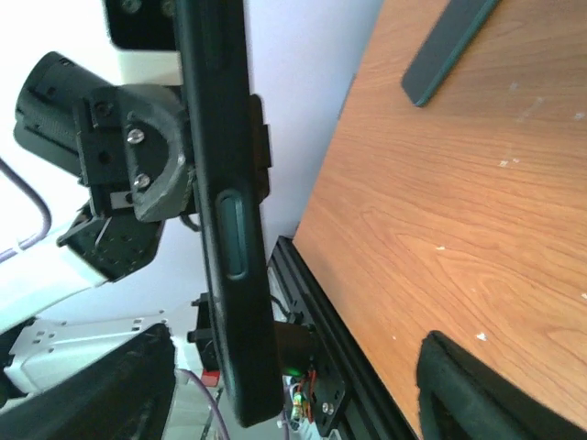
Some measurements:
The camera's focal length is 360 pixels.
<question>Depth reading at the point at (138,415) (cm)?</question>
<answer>8.1 cm.</answer>
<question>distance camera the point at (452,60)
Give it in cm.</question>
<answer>34.8 cm.</answer>
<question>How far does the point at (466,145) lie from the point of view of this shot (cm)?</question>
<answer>30.8 cm.</answer>
